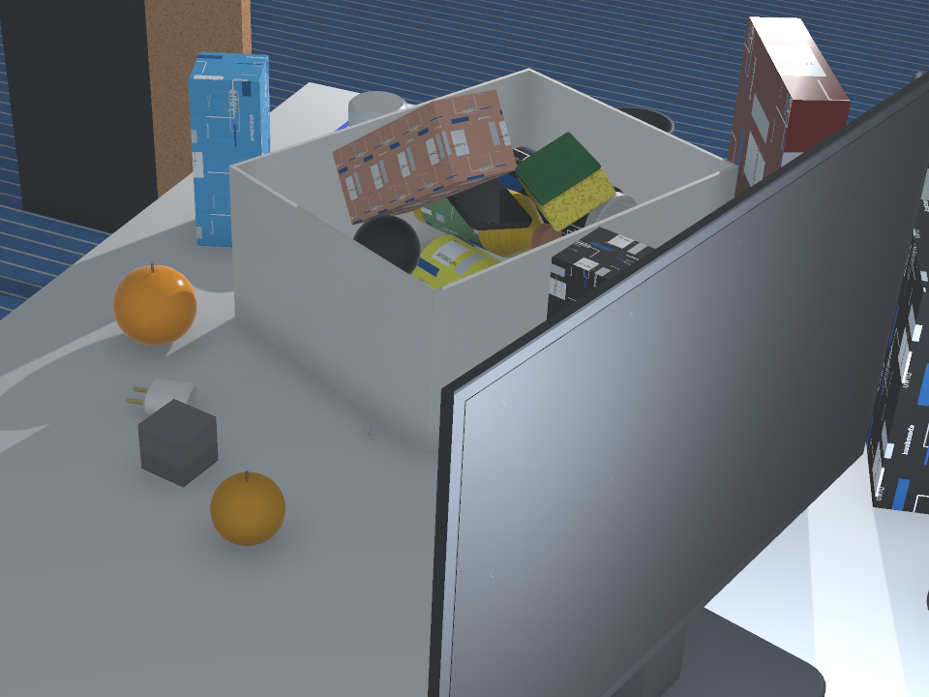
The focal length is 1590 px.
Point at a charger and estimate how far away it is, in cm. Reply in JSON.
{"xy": [164, 394], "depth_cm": 145.2}
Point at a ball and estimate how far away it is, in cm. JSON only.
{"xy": [391, 241], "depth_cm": 149.2}
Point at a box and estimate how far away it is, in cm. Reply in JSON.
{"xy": [425, 156], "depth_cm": 141.4}
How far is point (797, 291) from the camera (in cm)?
105.9
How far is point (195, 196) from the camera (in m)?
1.699
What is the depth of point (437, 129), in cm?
138.7
